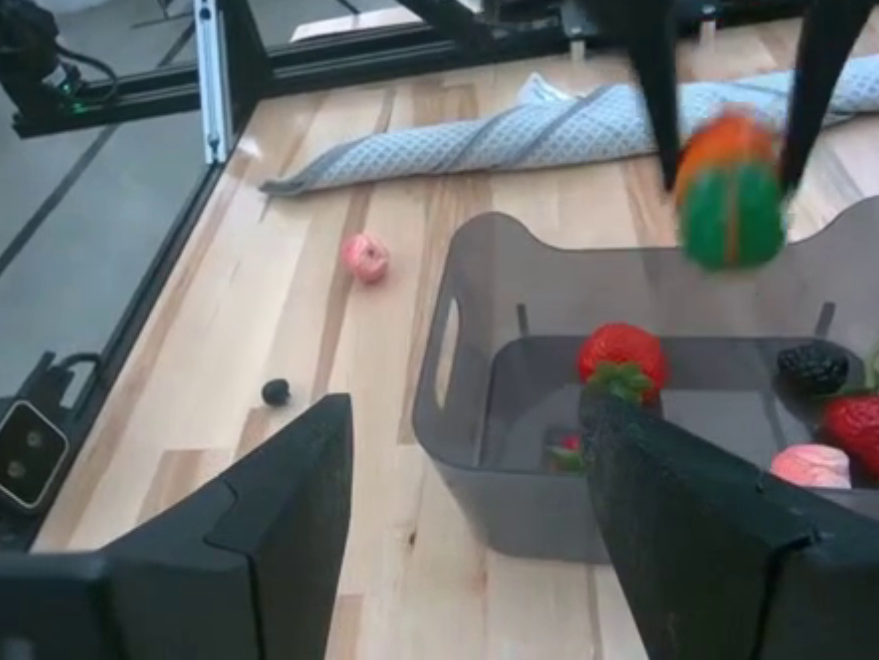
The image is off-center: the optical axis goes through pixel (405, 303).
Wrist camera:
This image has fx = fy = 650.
how far away is the small dark berry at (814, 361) from the gripper's fingertips in x, y and z? use mm and camera axes x right, y down, z forward, measuring from the fingertips. -> 174, 7, 182
